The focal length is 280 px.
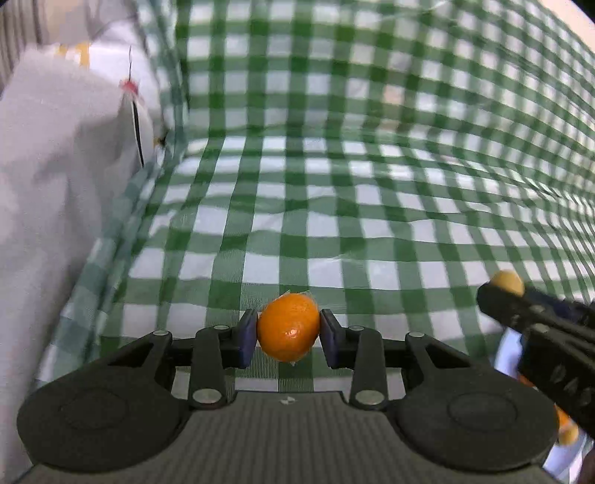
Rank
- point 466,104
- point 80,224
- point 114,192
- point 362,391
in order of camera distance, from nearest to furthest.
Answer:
point 362,391
point 80,224
point 114,192
point 466,104

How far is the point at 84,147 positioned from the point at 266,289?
229 mm

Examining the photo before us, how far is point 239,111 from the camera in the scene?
0.388 metres

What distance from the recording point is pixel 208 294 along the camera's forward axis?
23.6 cm

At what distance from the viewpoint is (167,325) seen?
21.1 cm

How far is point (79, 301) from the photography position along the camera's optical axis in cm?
18.3

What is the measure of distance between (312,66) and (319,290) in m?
0.324

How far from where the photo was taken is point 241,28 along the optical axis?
301 millimetres

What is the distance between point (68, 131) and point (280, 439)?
282mm

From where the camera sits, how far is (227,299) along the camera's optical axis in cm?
23.7

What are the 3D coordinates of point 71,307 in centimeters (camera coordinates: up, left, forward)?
(-5.0, 18.4, 17.5)

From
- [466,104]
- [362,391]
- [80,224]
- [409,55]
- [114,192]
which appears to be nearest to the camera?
[362,391]

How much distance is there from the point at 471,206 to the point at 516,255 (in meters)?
0.103

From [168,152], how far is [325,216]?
0.244 m

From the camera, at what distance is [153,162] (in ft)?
1.105

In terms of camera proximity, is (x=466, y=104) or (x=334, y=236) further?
(x=466, y=104)

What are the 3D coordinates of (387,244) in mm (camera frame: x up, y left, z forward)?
(5, -107, 292)

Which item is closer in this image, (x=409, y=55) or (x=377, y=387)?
(x=377, y=387)

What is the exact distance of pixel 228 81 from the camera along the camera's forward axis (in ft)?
1.159

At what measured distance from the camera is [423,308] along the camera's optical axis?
0.252 meters

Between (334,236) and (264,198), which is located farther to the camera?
(264,198)

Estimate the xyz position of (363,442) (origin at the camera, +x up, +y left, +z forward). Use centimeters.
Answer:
(-3.9, -1.5, 4.5)

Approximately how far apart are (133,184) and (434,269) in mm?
363
